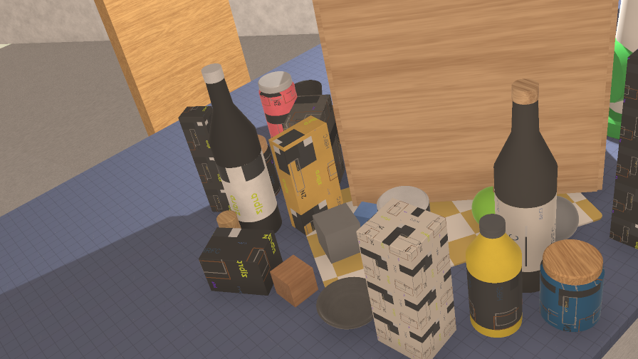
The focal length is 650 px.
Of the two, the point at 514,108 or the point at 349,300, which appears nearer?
the point at 514,108

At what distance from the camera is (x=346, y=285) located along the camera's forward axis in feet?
3.055

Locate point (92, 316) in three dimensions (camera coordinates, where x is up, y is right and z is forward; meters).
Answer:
(-0.213, -0.352, 1.004)

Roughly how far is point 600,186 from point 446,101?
290 millimetres

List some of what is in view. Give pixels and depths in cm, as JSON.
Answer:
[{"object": "jar", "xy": [571, 285], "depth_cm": 77.0}, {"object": "bottle", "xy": [527, 183], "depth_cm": 77.4}, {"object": "box", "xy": [409, 278], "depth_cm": 73.1}]

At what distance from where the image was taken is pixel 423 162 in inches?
40.30

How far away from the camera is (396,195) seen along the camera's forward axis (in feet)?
3.028

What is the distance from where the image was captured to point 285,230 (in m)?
1.086

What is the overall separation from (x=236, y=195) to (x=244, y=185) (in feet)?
0.083

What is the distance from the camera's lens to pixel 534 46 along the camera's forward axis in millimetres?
885

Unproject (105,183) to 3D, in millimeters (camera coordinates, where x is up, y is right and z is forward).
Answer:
(-8, -434, 1312)

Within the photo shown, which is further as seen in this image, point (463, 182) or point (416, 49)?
point (463, 182)

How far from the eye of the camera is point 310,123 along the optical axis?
100.0 cm

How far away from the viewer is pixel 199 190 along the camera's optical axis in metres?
1.229

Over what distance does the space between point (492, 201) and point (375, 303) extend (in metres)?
0.262

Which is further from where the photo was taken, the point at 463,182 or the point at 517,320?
the point at 463,182

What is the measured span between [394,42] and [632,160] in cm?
35.0

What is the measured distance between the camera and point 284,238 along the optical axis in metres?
1.068
